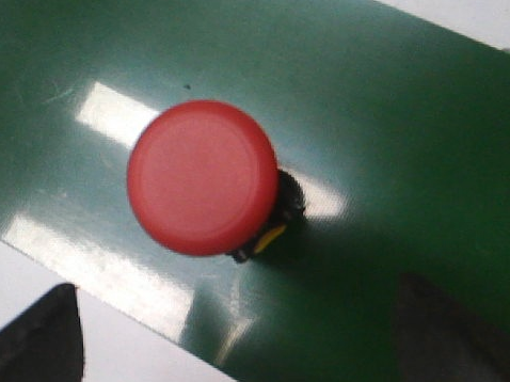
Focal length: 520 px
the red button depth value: 4 inches
